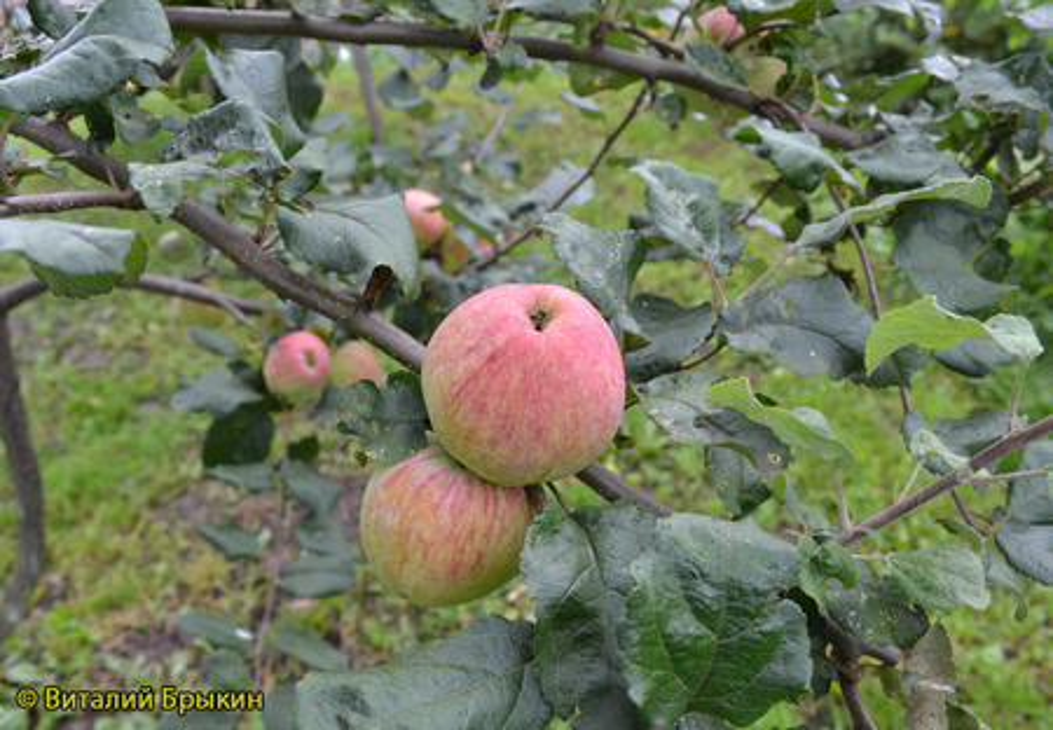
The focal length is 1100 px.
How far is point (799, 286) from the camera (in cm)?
44.5
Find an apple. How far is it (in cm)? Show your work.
Position in the image: (525, 384)
Edges: (511, 284), (537, 483)
Size in the image = √((537 − 511)² + (483 − 284)²) = 201 px
Actual size ≈ 7.2 cm
Distance = focal length × actual size / size in the image = 1100 × 7.2 / 201 = 39.4 cm
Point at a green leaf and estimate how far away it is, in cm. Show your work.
Position in the image: (890, 202)
Edges: (794, 244), (988, 183)
Size in the image = √((988 − 794)² + (244 − 183)²) = 203 px
Actual size ≈ 7.4 cm
Distance = focal length × actual size / size in the image = 1100 × 7.4 / 203 = 40.1 cm
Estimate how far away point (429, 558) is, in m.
0.426
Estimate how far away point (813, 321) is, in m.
0.437
